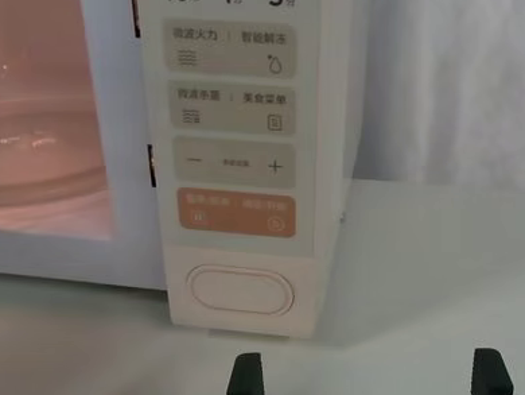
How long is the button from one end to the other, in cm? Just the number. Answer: 5.8
